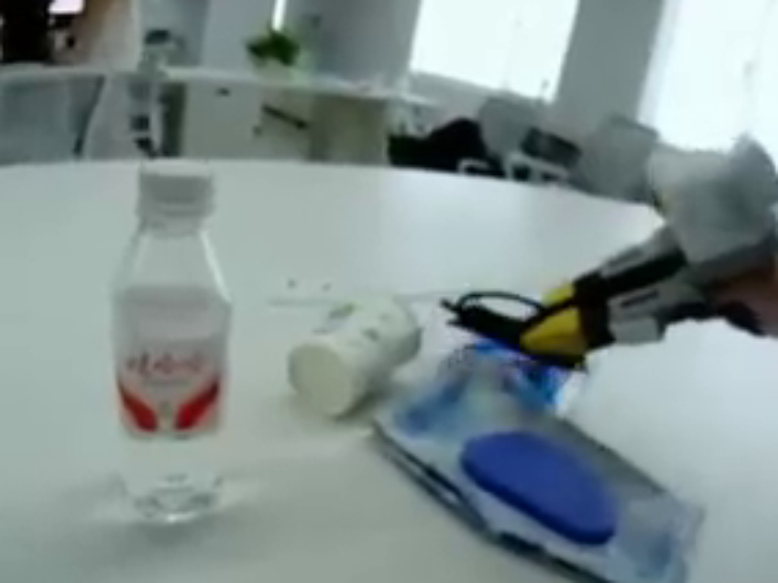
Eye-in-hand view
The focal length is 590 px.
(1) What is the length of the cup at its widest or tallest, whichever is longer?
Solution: About 10.5 cm
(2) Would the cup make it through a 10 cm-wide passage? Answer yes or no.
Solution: Yes
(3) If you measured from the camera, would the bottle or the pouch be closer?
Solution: The bottle
